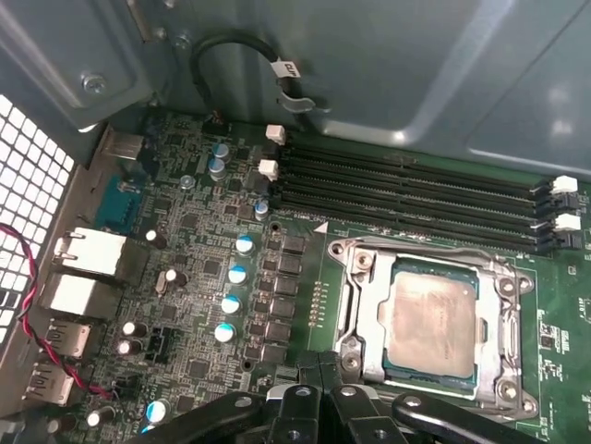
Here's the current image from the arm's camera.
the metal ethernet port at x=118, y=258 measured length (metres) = 0.037
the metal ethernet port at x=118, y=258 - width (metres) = 0.017
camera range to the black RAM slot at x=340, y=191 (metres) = 0.191
